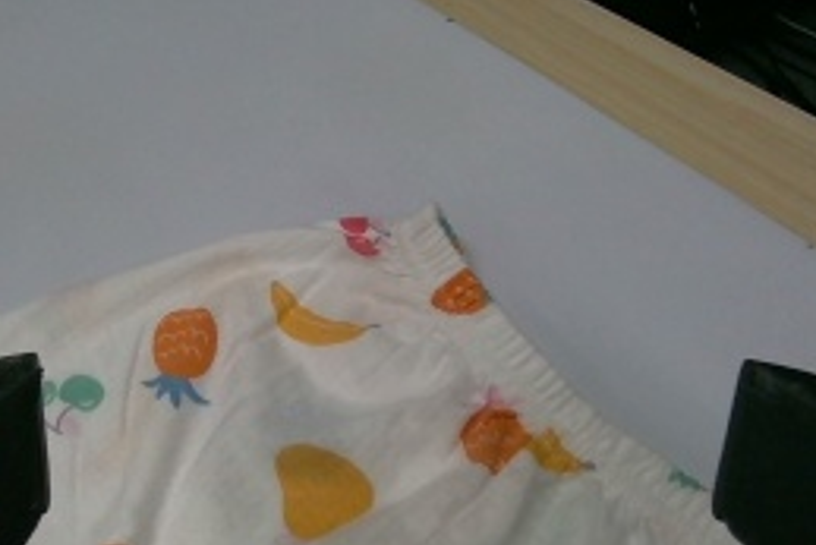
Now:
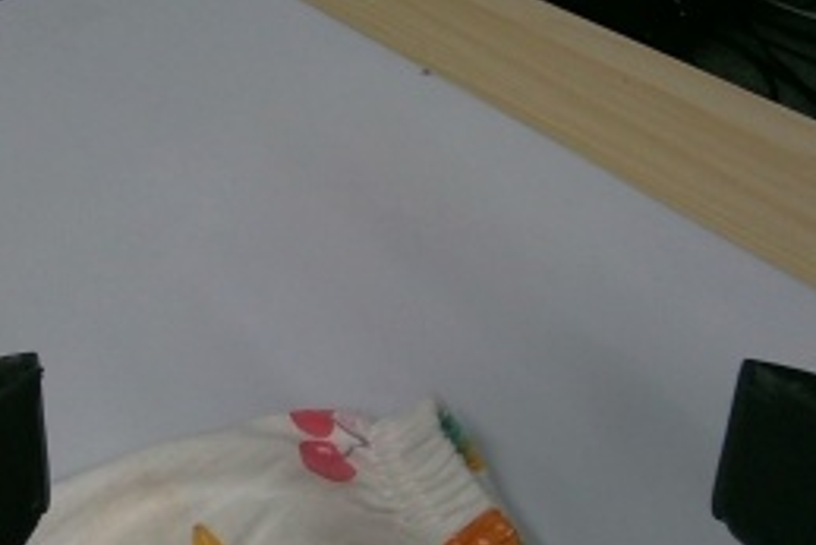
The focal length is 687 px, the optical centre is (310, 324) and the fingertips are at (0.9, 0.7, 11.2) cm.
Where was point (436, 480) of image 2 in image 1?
[432, 253]
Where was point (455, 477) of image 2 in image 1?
[444, 250]
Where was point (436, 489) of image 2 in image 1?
[432, 259]
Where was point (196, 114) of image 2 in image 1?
[271, 38]
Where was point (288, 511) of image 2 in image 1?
[334, 275]
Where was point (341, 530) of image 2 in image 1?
[369, 286]
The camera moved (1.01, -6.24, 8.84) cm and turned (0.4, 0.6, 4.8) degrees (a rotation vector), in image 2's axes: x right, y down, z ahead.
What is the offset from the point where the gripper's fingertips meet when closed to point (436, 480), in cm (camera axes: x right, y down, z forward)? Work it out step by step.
Match in image 1: (432, 253)
Lens distortion: small
Without the rotation = (432, 253) rotated by (-0.4, -0.6, -4.8) degrees = (418, 248)
Shift in y = 248 − 480 = -232 px
Pixels from centre = 248 − 324 = -76 px
Depth = (focal length × move down − pixels from centre × move ahead) ÷ shift = (687 × (-6.24) − (-76) × 8.84) ÷ (-232) = (-4286.88 − (-671.84)) ÷ (-232) = -3615.04 ÷ (-232) = 15.6 cm
Right of the camera = (x − centre x) × depth ÷ focal length = (436 − 310) × 15.6 ÷ 687 = 2.9 cm
Down from the camera = (y − centre y) × depth ÷ focal length = (480 − 324) × 15.6 ÷ 687 = 3.5 cm
From the fingertips = (right, down, depth) − fingertips = (2.9, 3.5, 15.6) − (0.9, 0.7, 11.2) = (2.0, 2.8, 4.4) cm
Is that point where the fingertips would close? no
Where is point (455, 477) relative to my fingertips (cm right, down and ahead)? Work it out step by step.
Match in image 1: (444, 250)
Lens distortion: small
Without the rotation = (444, 250) rotated by (-0.4, -0.6, -4.8) degrees = (430, 244)
Shift in y = 244 − 477 = -233 px
Pixels from centre = 244 − 324 = -80 px
Depth = (focal length × move down − pixels from centre × move ahead) ÷ shift = (687 × (-6.24) − (-80) × 8.84) ÷ (-233) = (-4286.88 − (-707.2)) ÷ (-233) = -3579.68 ÷ (-233) = 15.4 cm
Right of the camera = (x − centre x) × depth ÷ focal length = (455 − 310) × 15.4 ÷ 687 = 3.3 cm
Down from the camera = (y − centre y) × depth ÷ focal length = (477 − 324) × 15.4 ÷ 687 = 3.4 cm
From the fingertips = (right, down, depth) − fingertips = (3.3, 3.4, 15.4) − (0.9, 0.7, 11.2) = (2.4, 2.7, 4.2) cm
Is that point where the fingertips would close? no
